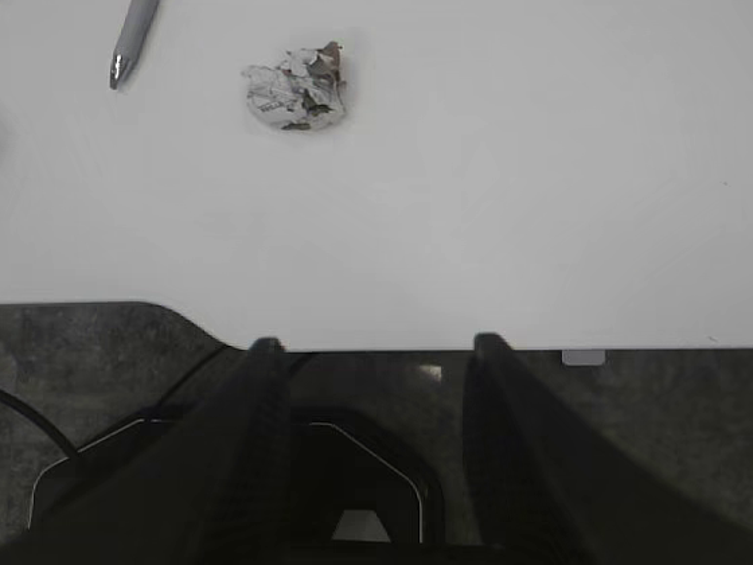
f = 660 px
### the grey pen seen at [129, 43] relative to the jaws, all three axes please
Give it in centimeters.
Left 12.0 cm, up 1.3 cm, forward 25.1 cm.

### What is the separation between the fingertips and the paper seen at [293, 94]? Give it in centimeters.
Roughly 20.5 cm.

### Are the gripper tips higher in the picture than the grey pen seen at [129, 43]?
No.

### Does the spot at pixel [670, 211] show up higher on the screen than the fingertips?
Yes.

